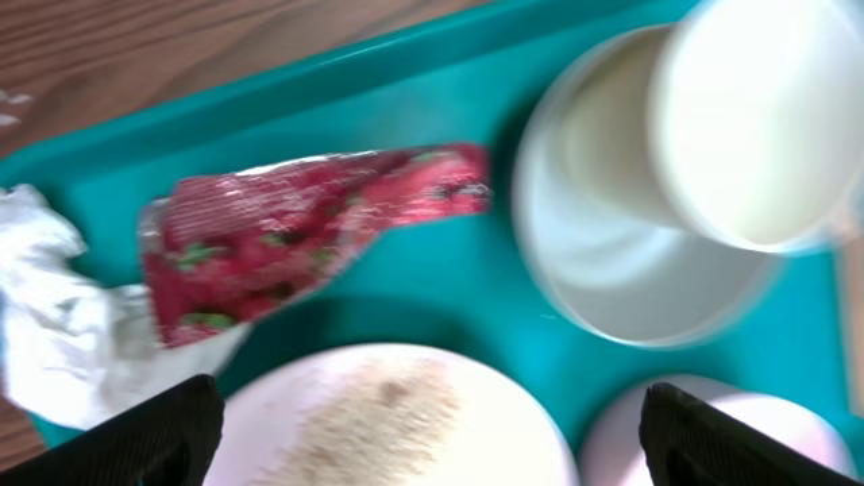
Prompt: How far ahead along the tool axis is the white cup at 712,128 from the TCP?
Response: 4.9 centimetres

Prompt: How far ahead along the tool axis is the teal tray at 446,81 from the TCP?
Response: 12.9 centimetres

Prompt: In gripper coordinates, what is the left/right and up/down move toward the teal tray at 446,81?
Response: 0.6 centimetres to the right; 5.2 centimetres up

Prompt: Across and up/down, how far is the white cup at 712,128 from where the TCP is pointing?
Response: 7.6 centimetres to the right; 4.8 centimetres up

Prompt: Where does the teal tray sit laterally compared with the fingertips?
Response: 0.6 centimetres to the right

